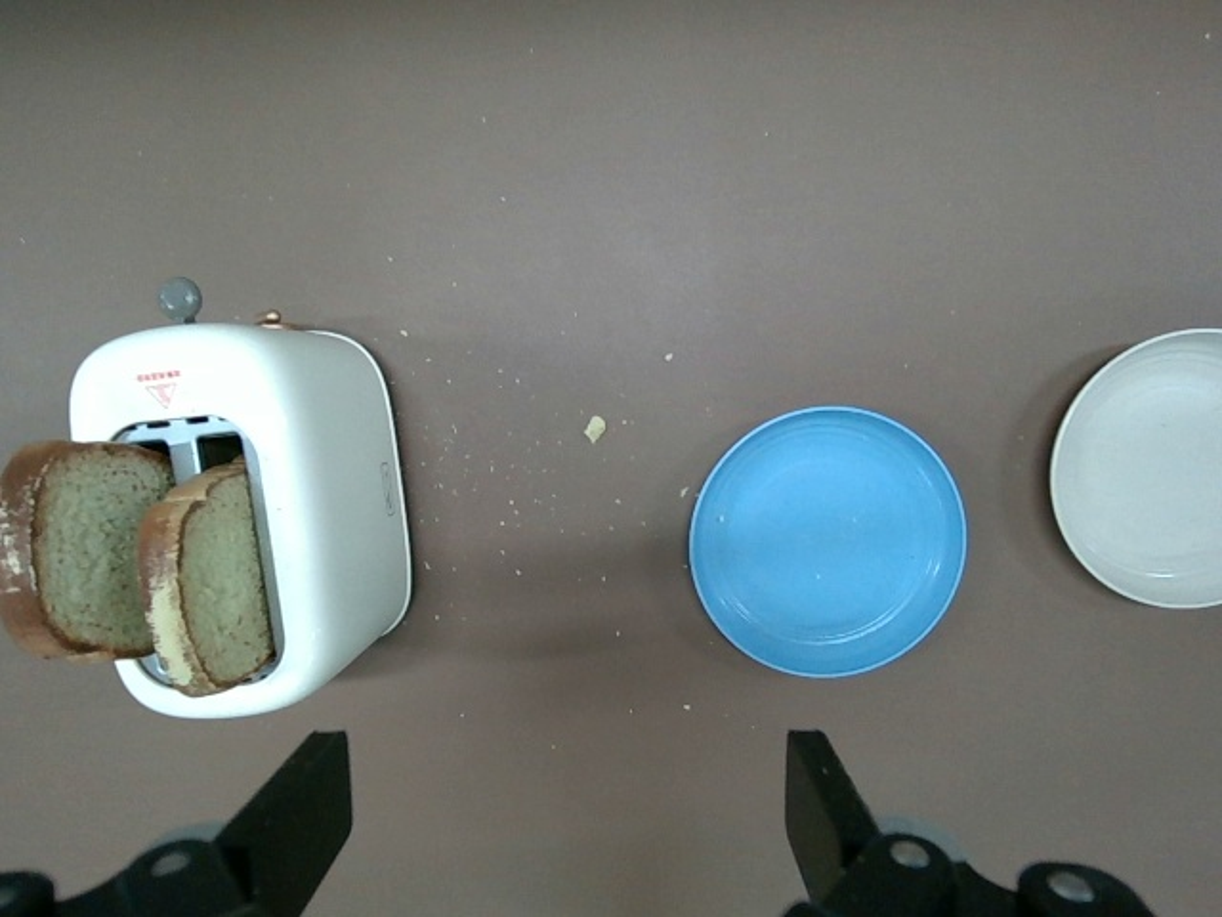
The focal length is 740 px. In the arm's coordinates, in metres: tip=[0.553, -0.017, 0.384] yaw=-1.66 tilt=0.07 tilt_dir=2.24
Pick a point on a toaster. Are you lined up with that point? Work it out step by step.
Toaster: pixel (281, 396)
Going straight down, the gripper lands at: (630, 478)
Offset right in the image ≈ -0.184 m
Offset up in the image ≈ 0.071 m
Image right, in the arm's axes = (cos(yaw), sin(yaw)) = (cos(-1.66), sin(-1.66)) = (-0.089, -0.996)
Image up, in the arm's axes = (-sin(yaw), cos(yaw)) = (0.996, -0.089)
Move = offset right × image right + offset up × image up = -0.184 × (-0.089, -0.996) + 0.071 × (0.996, -0.089) = (0.087, 0.177) m
Target = tip + move = (0.553, -0.017) + (0.087, 0.177) = (0.640, 0.160) m
Distance to move = √(0.087² + 0.177²) = 0.197 m
Lined up (within 0.02 m)? 0.197 ≥ 0.02, so no
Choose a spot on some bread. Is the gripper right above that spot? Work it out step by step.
Bread: pixel (73, 497)
Going straight down, the gripper lands at: (630, 478)
Offset right in the image ≈ -0.253 m
Offset up in the image ≈ 0.029 m (measured in the arm's xy plane; from this camera angle, the point appears below the landing spot)
Image right, in the arm's axes = (cos(yaw), sin(yaw)) = (cos(-1.66), sin(-1.66)) = (-0.089, -0.996)
Image up, in the arm's axes = (-sin(yaw), cos(yaw)) = (0.996, -0.089)
Move = offset right × image right + offset up × image up = -0.253 × (-0.089, -0.996) + 0.029 × (0.996, -0.089) = (0.051, 0.249) m
Target = tip + move = (0.553, -0.017) + (0.051, 0.249) = (0.604, 0.232) m
Distance to move = √(0.051² + 0.249²) = 0.254 m
Lined up (within 0.02 m)? 0.254 ≥ 0.02, so no
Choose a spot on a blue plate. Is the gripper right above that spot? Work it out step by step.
Blue plate: pixel (829, 526)
Going straight down, the gripper lands at: (630, 478)
Offset right in the image ≈ 0.147 m
Offset up in the image ≈ -0.038 m
Image right, in the arm's axes = (cos(yaw), sin(yaw)) = (cos(-1.66), sin(-1.66)) = (-0.089, -0.996)
Image up, in the arm's axes = (-sin(yaw), cos(yaw)) = (0.996, -0.089)
Move = offset right × image right + offset up × image up = 0.147 × (-0.089, -0.996) + (-0.038) × (0.996, -0.089) = (-0.051, -0.143) m
Target = tip + move = (0.553, -0.017) + (-0.051, -0.143) = (0.502, -0.160) m
Distance to move = √((-0.051)² + (-0.143)²) = 0.152 m
Lined up (within 0.02 m)? 0.152 ≥ 0.02, so no
